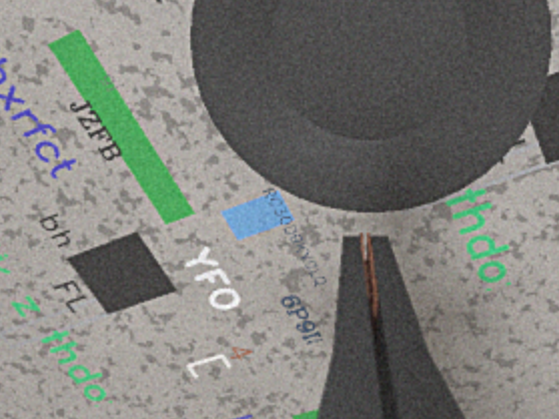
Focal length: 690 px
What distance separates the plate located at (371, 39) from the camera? 13.6in
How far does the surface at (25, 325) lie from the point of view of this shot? 19.4in
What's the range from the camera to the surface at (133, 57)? 14.8in
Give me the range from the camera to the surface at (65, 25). 14.7in
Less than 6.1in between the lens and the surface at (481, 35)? no
